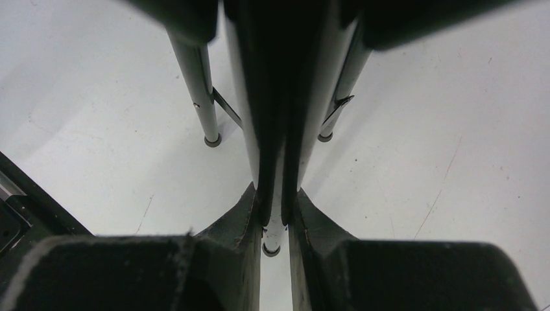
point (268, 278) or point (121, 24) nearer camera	point (268, 278)
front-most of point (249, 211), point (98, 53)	point (249, 211)
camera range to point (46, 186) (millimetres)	308
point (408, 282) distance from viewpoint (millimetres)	31
